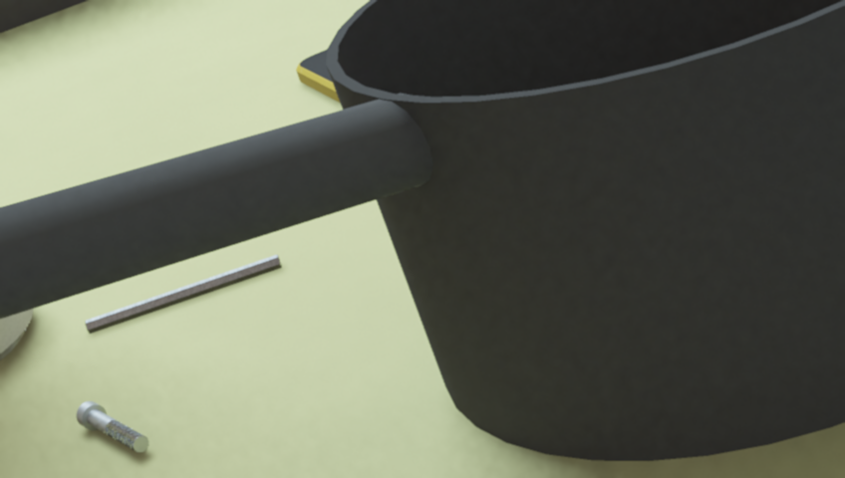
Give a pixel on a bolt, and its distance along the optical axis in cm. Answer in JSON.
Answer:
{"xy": [110, 426], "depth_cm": 54.4}

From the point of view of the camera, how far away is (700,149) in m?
0.411

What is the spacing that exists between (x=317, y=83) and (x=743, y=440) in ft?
1.259

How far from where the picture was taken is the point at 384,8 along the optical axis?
52.7cm

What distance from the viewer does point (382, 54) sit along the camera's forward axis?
0.524 meters

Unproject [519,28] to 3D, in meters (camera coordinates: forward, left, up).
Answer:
(0.561, -0.028, 0.061)

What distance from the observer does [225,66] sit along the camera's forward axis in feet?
2.883

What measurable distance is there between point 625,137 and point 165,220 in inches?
3.90

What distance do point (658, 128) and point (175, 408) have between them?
0.203m

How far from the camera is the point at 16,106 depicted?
92.8cm

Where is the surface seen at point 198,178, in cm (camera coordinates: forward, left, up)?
(40.9, 4.7, 1.3)

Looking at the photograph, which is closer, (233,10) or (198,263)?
(198,263)

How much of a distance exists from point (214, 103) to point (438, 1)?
0.301 m

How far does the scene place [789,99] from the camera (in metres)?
0.408

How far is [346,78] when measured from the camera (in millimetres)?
466

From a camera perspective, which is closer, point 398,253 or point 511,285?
point 511,285

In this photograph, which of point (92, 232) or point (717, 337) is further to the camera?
point (717, 337)

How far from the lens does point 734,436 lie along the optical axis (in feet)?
1.445
